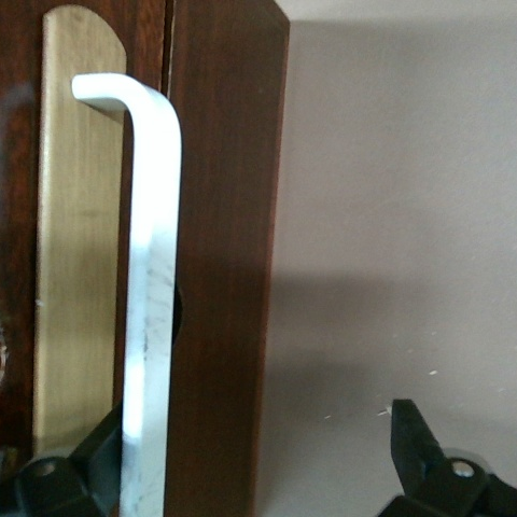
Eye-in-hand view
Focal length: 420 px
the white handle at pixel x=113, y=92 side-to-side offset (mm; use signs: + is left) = 42
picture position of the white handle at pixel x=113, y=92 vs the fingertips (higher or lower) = higher
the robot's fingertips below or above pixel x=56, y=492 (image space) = above
